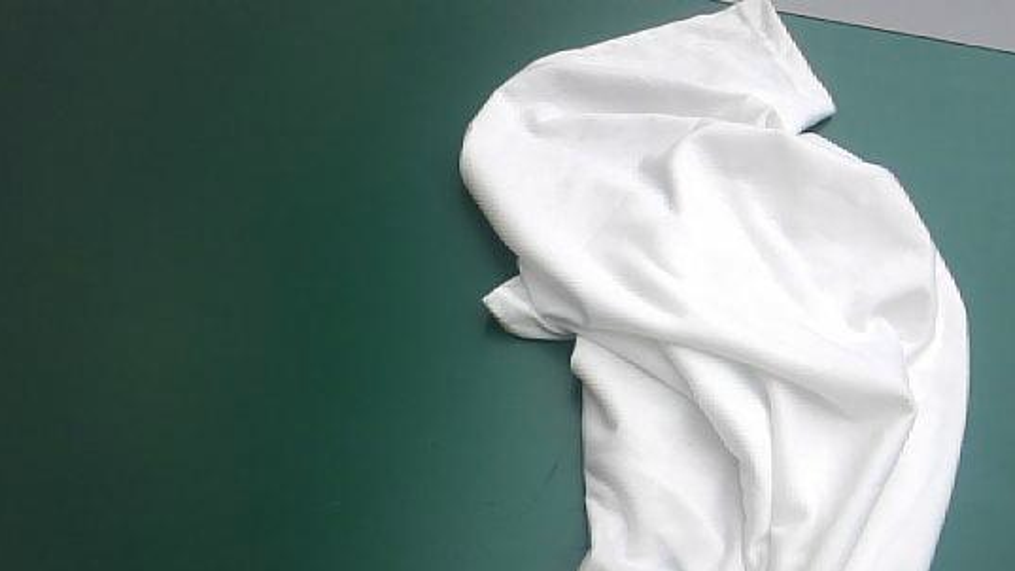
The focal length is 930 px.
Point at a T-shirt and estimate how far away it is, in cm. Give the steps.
Location: (749, 341)
Edges: (587, 486), (965, 420)
Size in the image = √((965 - 587)² + (486 - 420)²) = 384 px
Real size ≈ 21.0 cm
Depth = focal length · real size / size in the image = 930 · 21.0 / 384 = 50.9 cm
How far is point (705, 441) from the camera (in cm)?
49.1
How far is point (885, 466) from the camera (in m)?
0.469
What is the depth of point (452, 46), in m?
0.645
